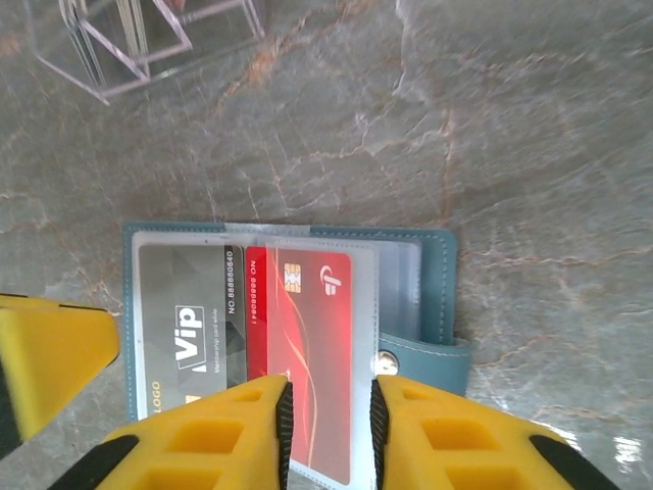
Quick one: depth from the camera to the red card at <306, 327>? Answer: 15.1 cm
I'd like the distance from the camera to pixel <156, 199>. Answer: 19.7 cm
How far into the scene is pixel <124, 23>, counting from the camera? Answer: 14.5 cm
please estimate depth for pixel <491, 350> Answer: 14.9 cm
